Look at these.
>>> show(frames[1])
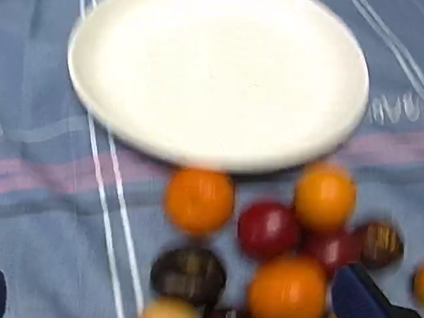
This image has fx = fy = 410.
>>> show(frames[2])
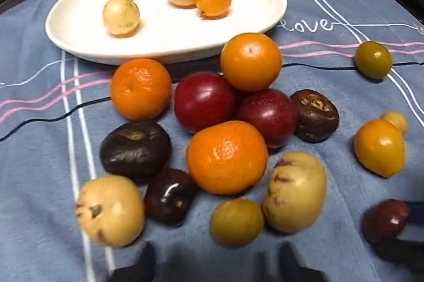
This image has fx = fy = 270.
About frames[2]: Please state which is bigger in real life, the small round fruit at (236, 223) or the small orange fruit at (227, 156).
the small orange fruit
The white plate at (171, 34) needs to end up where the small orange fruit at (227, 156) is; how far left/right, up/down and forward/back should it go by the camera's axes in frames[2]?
right 4.7 centimeters, down 12.5 centimeters, back 8.7 centimeters
